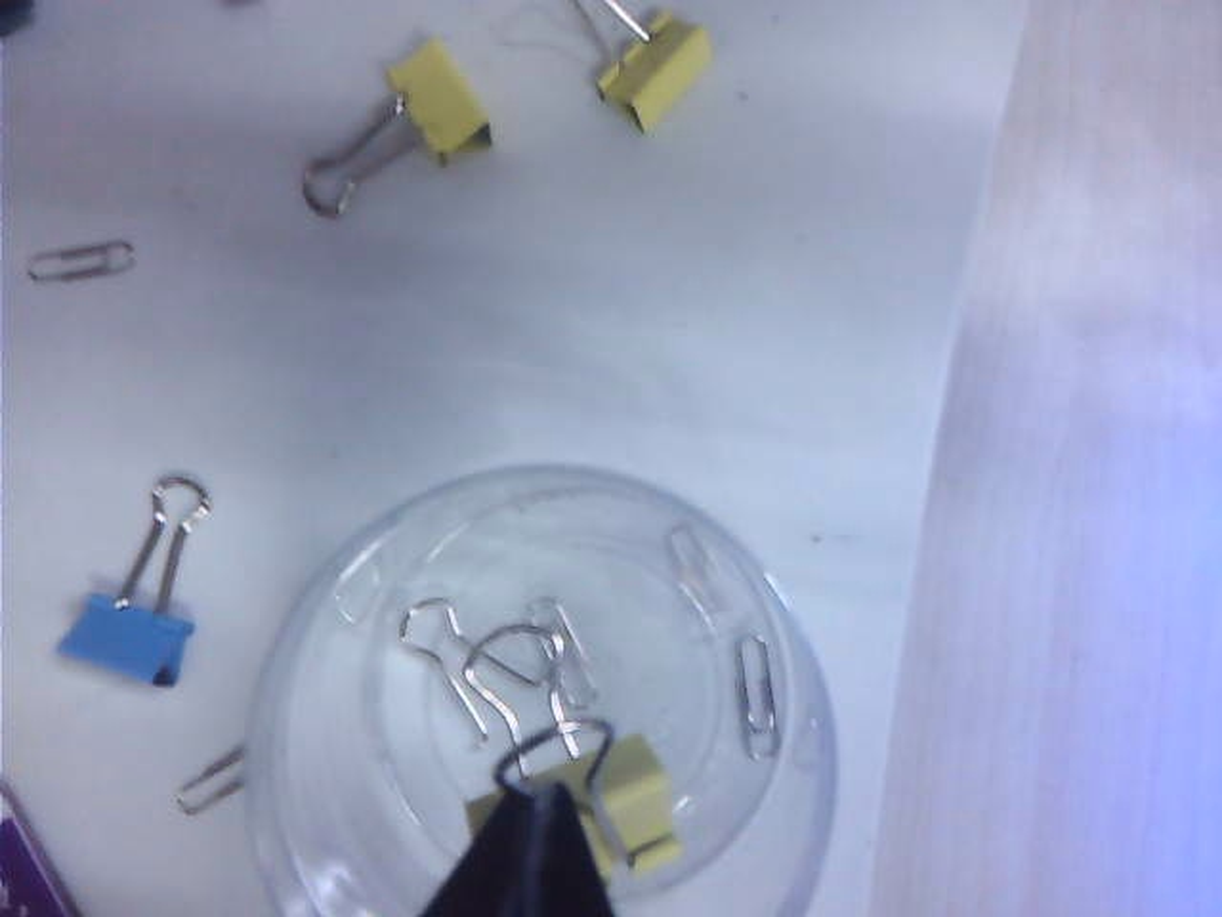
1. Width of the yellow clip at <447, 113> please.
1.6 cm
